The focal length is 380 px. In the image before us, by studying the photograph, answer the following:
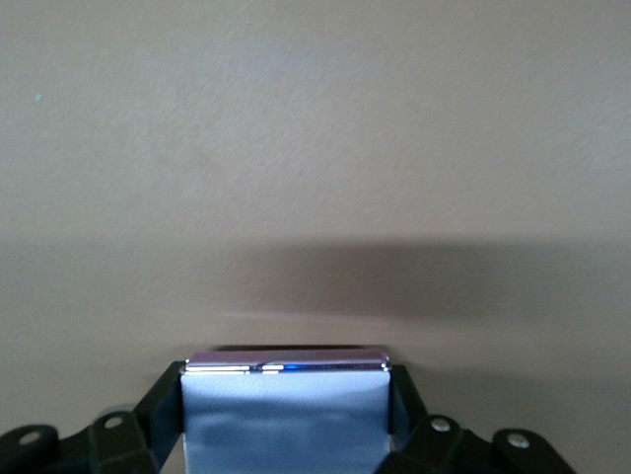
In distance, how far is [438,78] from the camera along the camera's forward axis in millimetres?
143

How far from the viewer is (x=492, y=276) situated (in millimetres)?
148

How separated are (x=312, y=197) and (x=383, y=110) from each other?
0.043 metres

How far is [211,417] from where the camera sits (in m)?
0.134

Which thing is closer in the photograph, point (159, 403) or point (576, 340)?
point (159, 403)

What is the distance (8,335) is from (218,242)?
0.329 ft

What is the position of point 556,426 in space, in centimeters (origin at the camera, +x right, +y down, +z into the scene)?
(9.6, 7.6, 15.2)

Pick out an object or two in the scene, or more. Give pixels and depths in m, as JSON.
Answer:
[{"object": "phone", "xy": [285, 419], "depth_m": 0.135}]

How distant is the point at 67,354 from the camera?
0.525 feet

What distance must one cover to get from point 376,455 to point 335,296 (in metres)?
0.059

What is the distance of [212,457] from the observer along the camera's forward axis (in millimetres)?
136

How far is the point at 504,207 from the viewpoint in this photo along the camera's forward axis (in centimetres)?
14.6

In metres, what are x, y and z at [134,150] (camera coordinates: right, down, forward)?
(-0.073, -0.035, 0.151)

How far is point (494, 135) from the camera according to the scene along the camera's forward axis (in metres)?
0.144

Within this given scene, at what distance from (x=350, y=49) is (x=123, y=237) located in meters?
0.116

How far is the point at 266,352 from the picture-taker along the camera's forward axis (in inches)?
5.82

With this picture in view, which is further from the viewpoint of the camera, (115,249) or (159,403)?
(115,249)
